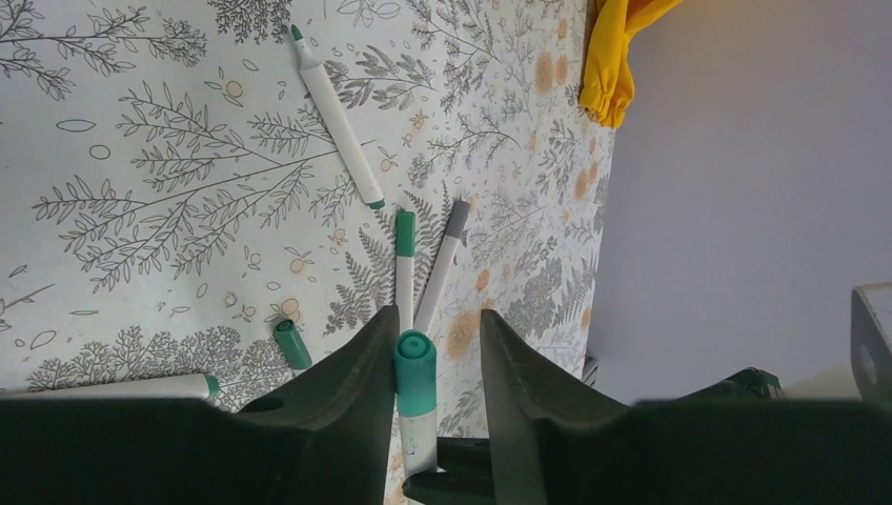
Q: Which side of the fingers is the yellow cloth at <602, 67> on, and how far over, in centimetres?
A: right 17.1cm
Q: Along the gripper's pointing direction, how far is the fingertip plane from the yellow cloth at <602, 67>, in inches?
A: approx. 15.7in
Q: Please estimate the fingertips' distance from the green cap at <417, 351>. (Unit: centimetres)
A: approx. 1.9cm
